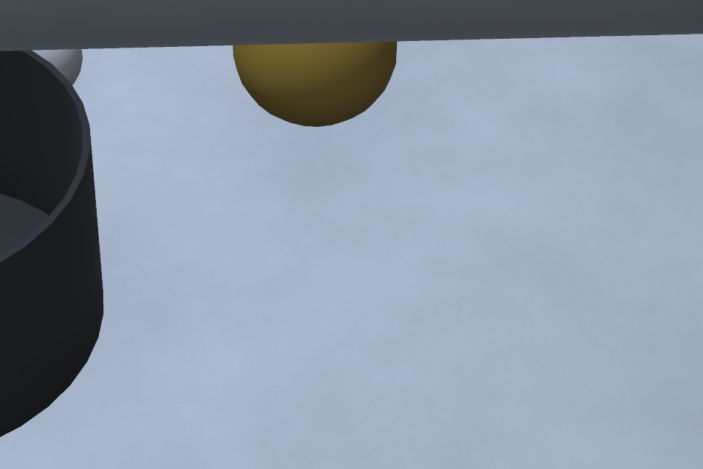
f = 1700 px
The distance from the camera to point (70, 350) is 0.702 m.
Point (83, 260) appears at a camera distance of 0.688 m.
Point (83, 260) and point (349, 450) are 0.133 m apart.
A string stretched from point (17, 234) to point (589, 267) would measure 0.260 m.
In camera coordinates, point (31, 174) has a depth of 0.771 m.
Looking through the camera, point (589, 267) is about 0.769 m away.
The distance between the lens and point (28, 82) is 0.732 m.
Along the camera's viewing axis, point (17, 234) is 0.772 m out.
